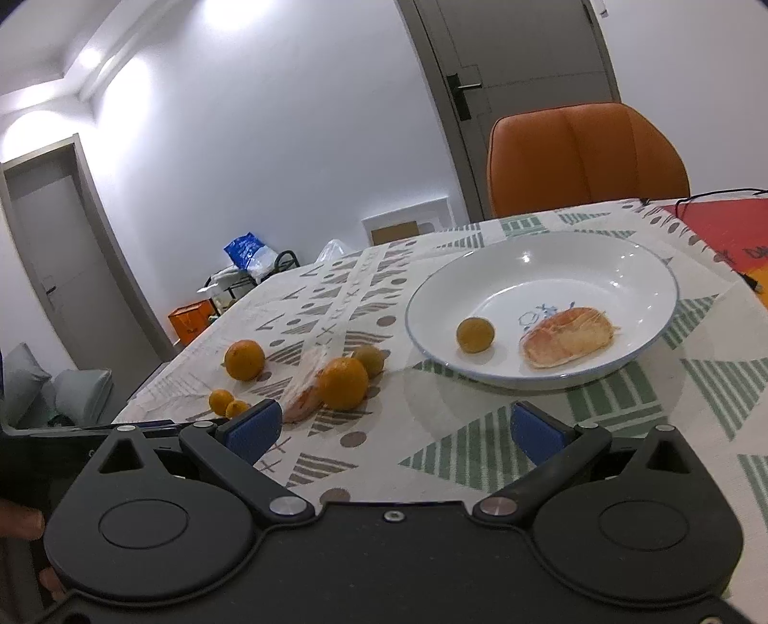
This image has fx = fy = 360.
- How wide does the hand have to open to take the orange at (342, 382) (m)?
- 0.037 metres
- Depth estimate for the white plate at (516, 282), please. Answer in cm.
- 32.3 centimetres
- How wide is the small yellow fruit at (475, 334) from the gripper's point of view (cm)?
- 2.8 centimetres
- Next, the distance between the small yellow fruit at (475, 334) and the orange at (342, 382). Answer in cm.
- 10.1 centimetres
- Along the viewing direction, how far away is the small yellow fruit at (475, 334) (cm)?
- 25.5 centimetres
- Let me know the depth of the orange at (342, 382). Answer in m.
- 0.249 metres
